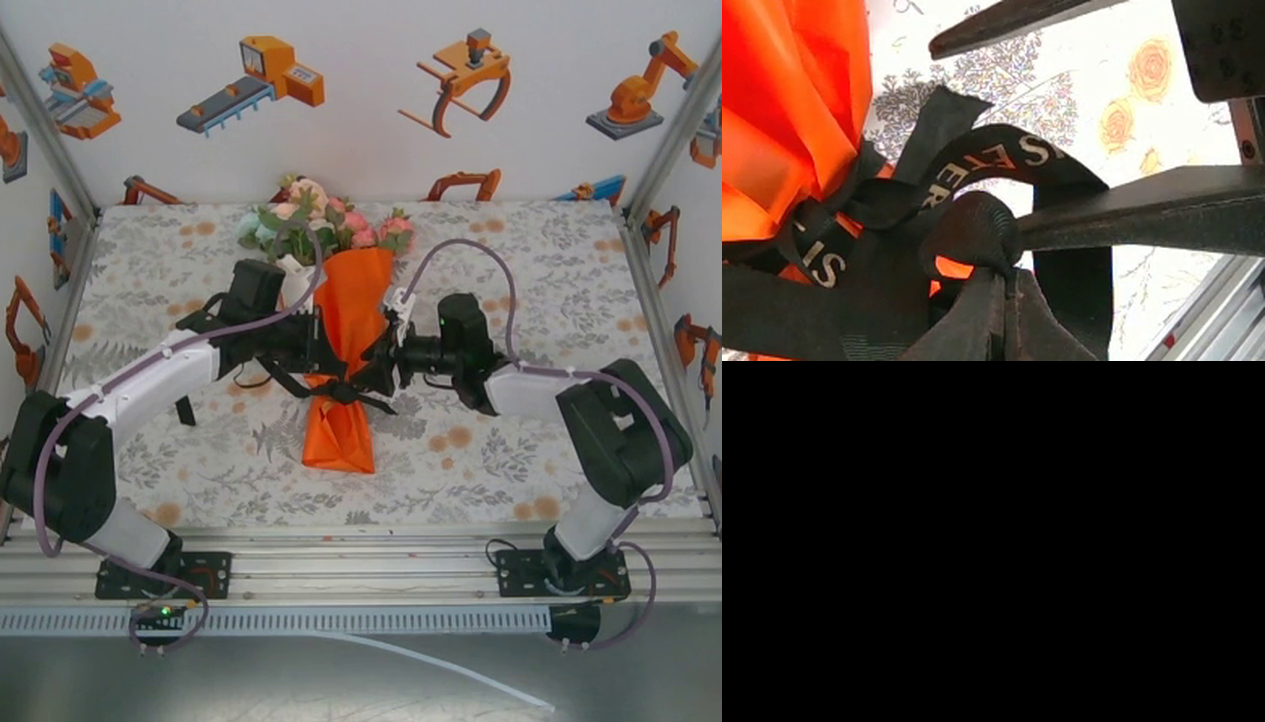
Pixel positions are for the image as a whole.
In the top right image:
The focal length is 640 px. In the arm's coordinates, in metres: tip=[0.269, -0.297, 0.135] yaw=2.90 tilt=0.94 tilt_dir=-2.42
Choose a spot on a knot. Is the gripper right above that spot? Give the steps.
Knot: at (976, 232)
Going straight down, the gripper lands at: (908, 243)
Gap right in the picture: about -0.009 m (measured parallel to the ground, though from here the point appears right of the landing spot)
Gap up in the picture: about 0.012 m
Picture right, in the arm's axes = (cos(yaw), sin(yaw)) = (cos(2.90), sin(2.90)) = (-0.971, 0.239)
Picture up, in the arm's axes = (-sin(yaw), cos(yaw)) = (-0.239, -0.971)
Move = gap right * picture right + gap up * picture up = -0.009 * (-0.971, 0.239) + 0.012 * (-0.239, -0.971) = (0.006, -0.014) m
New position = tip + move = (0.269, -0.297) + (0.006, -0.014) = (0.275, -0.311) m
Distance to move = sqrt(0.006^2 + (-0.014)^2) = 0.015 m
Lined up (within 0.02 m)? 0.015 < 0.02, so yes
